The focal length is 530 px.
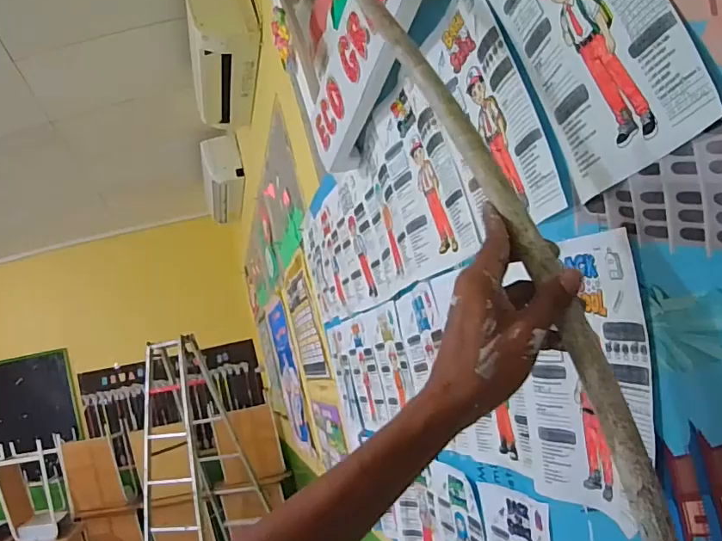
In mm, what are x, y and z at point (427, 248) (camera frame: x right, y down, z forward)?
(105, -35, 829)

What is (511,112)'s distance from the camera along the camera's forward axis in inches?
21.41

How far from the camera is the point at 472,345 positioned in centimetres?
32.6

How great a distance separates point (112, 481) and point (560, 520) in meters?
5.041

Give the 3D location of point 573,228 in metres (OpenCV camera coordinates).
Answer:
(0.215, -0.044, 0.502)

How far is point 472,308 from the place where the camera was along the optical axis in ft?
1.090

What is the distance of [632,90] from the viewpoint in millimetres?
366

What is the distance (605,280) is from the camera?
0.465m

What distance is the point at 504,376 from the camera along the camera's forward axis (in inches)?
12.58

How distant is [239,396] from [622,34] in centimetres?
535.2

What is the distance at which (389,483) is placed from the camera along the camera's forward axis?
1.049 ft

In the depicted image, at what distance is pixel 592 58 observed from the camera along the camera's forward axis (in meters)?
0.395

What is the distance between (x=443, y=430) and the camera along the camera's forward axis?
32.1 centimetres

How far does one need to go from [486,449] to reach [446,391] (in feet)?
1.679

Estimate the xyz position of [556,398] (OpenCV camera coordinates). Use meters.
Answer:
(0.223, 0.141, 0.557)
